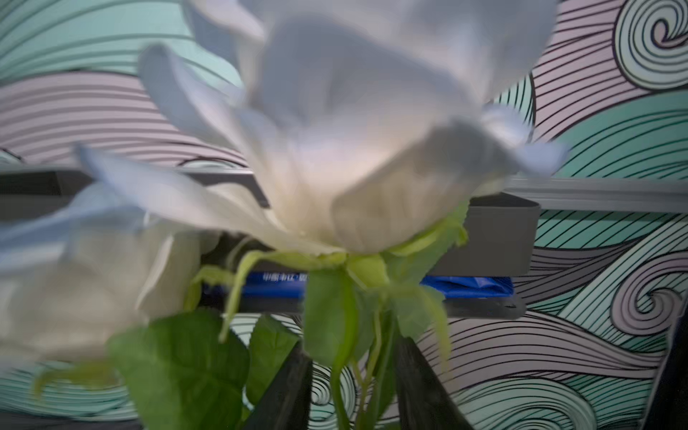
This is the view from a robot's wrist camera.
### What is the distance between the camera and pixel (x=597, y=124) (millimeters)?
256

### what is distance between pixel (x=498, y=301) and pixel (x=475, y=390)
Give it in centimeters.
30.5

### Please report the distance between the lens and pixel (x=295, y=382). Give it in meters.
0.077

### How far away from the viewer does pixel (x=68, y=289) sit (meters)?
0.070

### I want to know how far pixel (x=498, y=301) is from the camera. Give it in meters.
0.139

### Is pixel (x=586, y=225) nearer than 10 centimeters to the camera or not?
no

